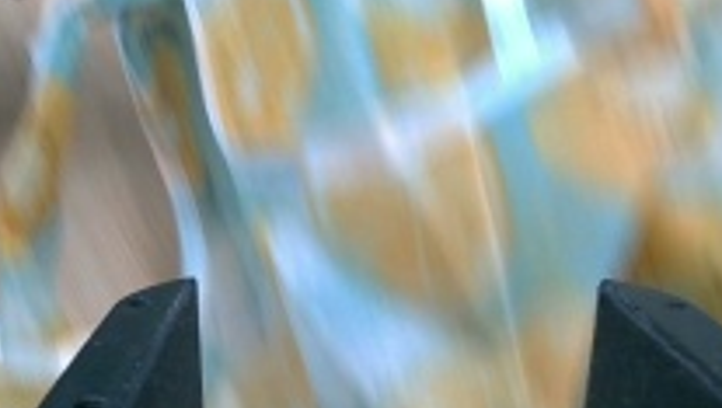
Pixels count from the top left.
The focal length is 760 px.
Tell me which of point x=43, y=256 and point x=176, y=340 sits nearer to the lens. point x=176, y=340
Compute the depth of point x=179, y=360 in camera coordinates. roughly 9.2 centimetres
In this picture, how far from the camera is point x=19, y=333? roughly 25.0 centimetres
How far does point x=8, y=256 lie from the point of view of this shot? roughly 27.4 centimetres
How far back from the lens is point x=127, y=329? roughly 8.8 centimetres
